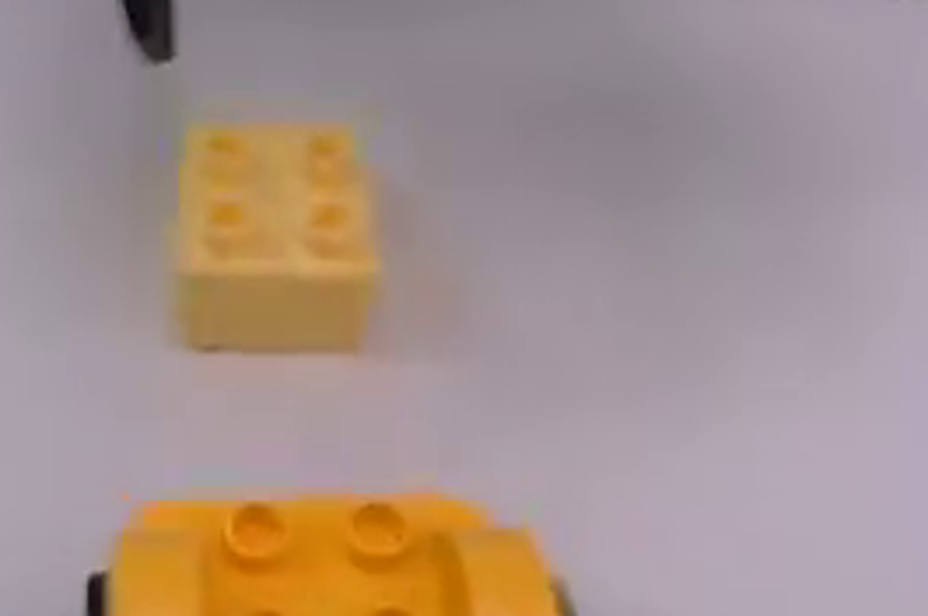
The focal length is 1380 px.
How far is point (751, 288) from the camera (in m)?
0.251
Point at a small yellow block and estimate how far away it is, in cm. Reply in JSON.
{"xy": [278, 267], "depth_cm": 21.5}
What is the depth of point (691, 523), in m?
0.216
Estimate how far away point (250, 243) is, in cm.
21.5
